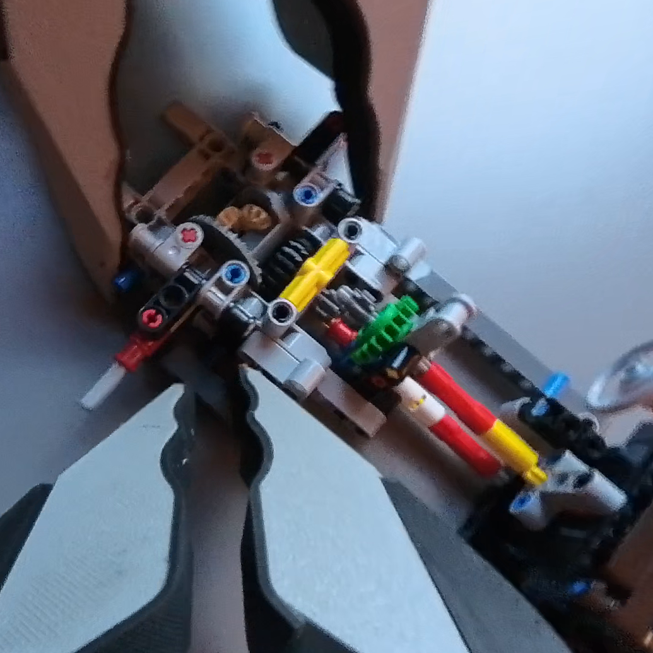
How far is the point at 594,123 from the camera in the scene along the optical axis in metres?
0.227

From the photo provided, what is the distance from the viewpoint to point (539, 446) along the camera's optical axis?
6.26 inches

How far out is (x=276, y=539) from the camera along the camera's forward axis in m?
0.077

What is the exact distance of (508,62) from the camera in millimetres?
225

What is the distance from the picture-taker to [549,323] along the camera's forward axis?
0.196m

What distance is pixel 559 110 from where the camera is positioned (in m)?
0.225

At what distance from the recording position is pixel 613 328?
0.202 m

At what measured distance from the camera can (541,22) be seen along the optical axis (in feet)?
0.770

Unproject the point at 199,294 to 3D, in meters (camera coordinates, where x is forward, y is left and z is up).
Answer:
(0.135, 0.036, 0.006)

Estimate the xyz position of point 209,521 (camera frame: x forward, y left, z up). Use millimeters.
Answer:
(139, 36, -60)

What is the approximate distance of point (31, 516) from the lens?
0.237 ft
